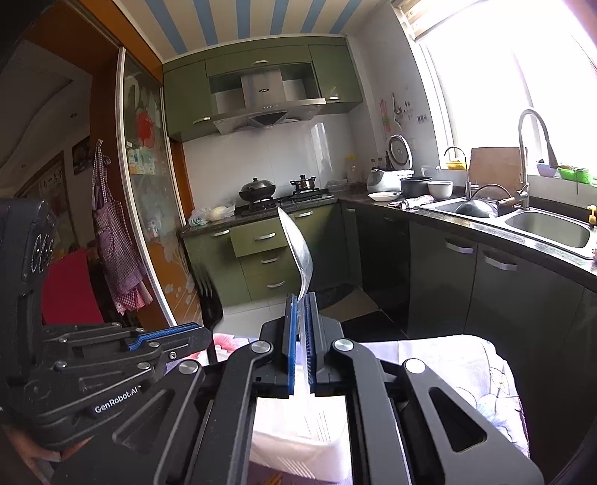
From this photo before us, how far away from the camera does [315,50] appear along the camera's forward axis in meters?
1.58

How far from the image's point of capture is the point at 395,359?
32.3 centimetres

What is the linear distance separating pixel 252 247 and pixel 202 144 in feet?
4.12

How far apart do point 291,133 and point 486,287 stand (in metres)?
2.16

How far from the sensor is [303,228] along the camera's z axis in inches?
71.12

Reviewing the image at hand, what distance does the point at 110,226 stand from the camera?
38.50 inches

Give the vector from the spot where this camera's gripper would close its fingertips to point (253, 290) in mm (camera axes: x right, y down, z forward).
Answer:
(-365, 334, 1779)

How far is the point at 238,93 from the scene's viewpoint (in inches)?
74.92

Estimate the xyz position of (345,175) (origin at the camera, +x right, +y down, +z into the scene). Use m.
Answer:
(0.529, -0.756, 2.354)

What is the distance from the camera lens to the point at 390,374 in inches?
2.84

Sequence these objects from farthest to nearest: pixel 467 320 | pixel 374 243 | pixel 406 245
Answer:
pixel 374 243
pixel 406 245
pixel 467 320

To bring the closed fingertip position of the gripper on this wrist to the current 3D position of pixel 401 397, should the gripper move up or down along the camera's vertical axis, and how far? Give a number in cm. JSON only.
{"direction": "down", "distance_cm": 1.8}

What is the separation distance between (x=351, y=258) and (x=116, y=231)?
5.640 ft

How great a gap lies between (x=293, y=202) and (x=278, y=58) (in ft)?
4.54

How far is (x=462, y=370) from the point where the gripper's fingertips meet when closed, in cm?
32.1

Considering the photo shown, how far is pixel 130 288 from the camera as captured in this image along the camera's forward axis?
3.472ft

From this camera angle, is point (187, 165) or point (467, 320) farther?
point (187, 165)

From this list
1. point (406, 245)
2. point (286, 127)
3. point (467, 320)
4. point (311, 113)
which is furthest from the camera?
point (286, 127)

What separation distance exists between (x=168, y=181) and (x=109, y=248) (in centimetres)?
87.8

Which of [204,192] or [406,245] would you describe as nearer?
[406,245]

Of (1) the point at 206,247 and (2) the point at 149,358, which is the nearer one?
(2) the point at 149,358

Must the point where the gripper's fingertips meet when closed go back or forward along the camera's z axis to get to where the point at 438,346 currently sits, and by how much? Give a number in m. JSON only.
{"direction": "forward", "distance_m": 0.187}

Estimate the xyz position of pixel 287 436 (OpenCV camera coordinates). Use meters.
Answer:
(-0.011, 0.239, 0.216)

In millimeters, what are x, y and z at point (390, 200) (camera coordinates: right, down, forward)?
(543, -265, 1239)

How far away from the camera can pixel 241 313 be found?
6.313ft

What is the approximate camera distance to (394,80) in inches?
53.12

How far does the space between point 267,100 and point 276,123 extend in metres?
0.26
